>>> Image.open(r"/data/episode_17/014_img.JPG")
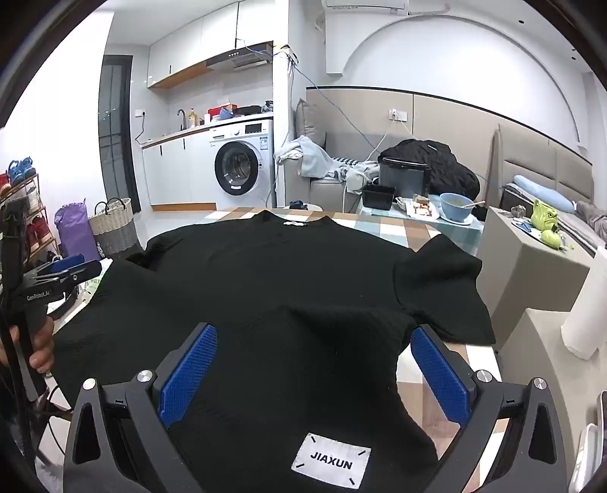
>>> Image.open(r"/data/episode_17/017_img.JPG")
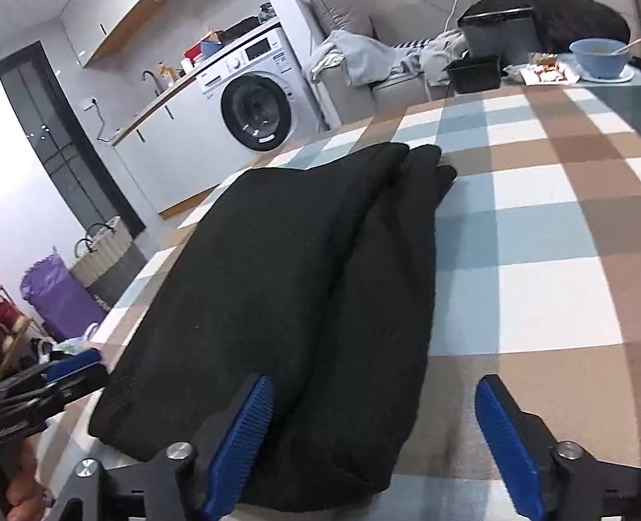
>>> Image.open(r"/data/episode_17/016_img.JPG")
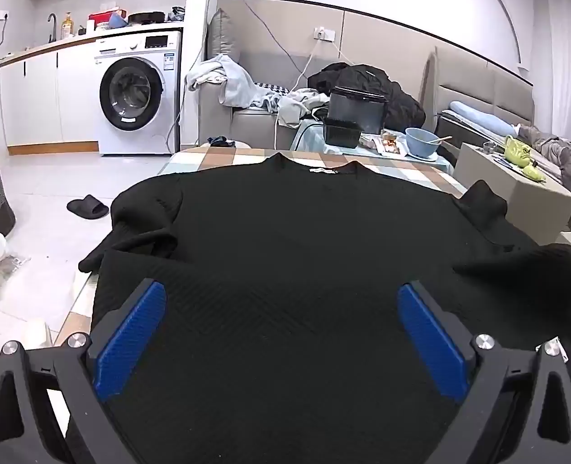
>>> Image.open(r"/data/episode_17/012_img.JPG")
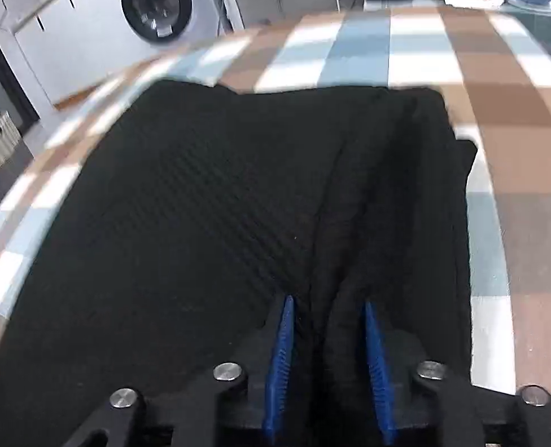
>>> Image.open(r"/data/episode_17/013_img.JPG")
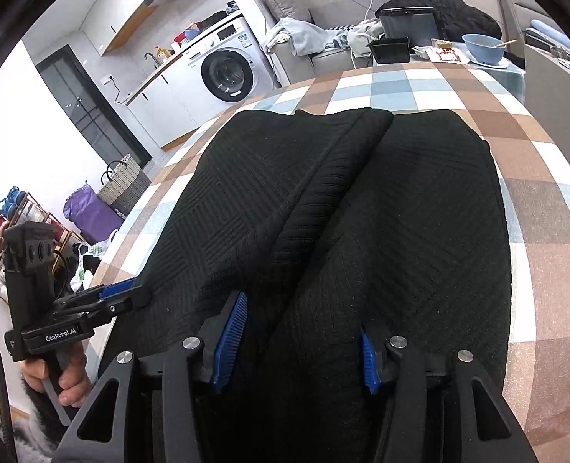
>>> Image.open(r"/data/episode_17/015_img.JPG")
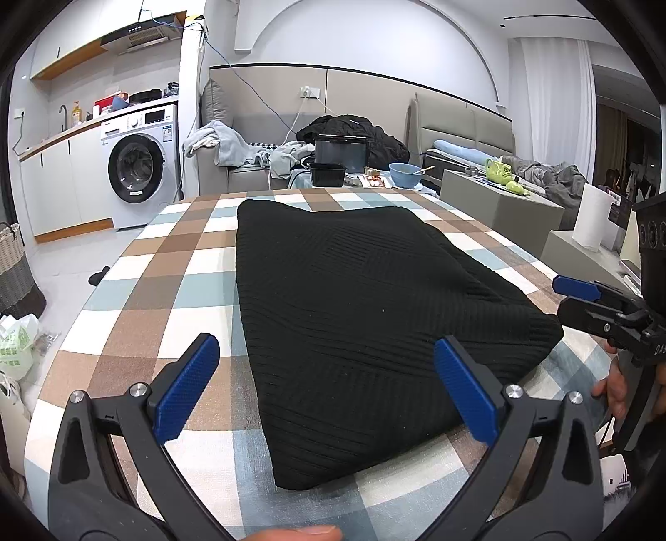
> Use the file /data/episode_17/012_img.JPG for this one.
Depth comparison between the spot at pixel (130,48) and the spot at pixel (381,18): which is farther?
spot at pixel (130,48)
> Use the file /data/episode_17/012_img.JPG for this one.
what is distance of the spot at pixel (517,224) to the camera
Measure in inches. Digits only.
6.1
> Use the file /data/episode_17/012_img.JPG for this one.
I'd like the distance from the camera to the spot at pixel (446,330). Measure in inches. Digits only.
4.6
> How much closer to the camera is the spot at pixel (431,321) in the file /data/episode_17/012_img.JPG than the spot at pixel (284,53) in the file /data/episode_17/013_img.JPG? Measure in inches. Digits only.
44.3
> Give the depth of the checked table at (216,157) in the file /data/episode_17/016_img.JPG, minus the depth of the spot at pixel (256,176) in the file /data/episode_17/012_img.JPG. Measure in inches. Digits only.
18.8
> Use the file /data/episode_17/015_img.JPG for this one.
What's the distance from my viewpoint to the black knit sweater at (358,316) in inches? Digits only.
8.3
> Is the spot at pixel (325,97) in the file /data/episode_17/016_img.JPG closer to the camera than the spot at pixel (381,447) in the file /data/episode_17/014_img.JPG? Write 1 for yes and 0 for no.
0
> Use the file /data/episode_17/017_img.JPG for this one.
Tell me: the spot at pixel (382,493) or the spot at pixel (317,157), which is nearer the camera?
spot at pixel (382,493)
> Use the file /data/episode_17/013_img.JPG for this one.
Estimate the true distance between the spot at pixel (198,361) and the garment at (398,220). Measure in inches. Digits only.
5.2
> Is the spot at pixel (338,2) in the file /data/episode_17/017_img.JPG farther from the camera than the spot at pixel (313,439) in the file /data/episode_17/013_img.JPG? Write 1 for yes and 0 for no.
1
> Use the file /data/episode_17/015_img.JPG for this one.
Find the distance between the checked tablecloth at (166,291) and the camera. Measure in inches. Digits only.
10.3
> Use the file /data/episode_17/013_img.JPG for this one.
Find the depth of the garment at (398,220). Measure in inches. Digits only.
5.3
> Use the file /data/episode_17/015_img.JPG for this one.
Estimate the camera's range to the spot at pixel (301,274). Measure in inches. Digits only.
10.1
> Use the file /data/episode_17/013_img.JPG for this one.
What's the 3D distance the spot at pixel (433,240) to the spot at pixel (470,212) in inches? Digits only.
1.4
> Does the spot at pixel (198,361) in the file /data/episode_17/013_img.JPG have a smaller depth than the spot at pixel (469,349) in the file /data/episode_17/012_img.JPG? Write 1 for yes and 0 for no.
1
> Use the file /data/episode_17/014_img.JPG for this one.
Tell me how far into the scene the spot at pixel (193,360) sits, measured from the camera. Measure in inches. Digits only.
3.4
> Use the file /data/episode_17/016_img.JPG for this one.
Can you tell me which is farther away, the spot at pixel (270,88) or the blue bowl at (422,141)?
spot at pixel (270,88)
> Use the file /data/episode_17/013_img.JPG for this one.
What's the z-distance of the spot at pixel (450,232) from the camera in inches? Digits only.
4.5
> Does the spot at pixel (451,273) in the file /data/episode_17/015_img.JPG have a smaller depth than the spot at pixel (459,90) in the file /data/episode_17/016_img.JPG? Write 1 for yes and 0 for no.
1
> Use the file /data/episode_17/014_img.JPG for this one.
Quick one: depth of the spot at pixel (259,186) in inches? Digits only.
82.5
